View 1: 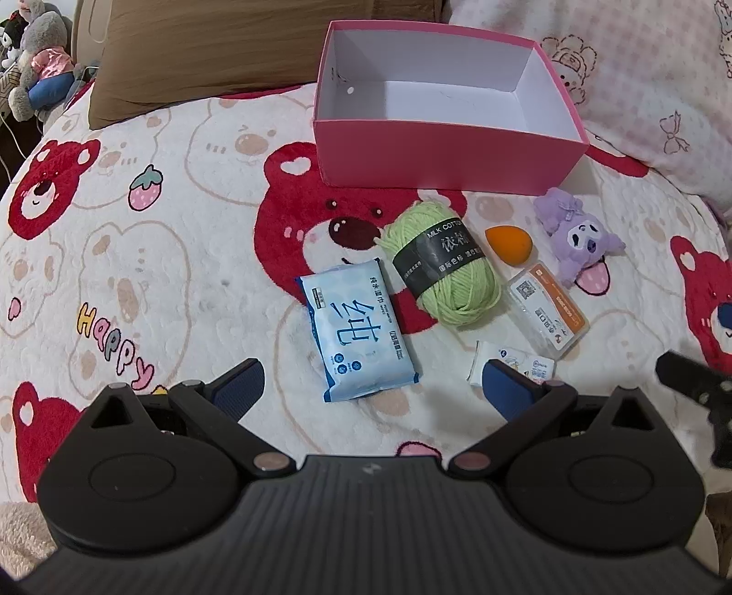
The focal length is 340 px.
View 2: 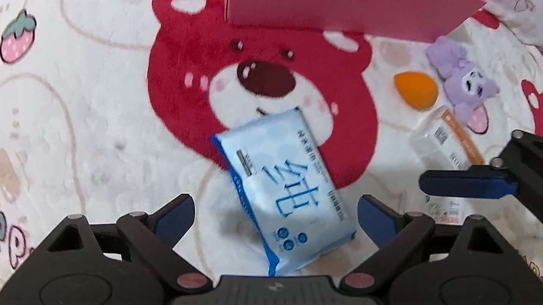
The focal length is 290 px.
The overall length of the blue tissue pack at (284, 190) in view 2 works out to 121 millimeters.
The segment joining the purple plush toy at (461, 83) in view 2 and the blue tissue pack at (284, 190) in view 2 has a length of 254 millimeters.
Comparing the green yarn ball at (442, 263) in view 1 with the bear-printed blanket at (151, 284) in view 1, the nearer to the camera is the green yarn ball.
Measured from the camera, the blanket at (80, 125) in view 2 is 211 millimeters away.
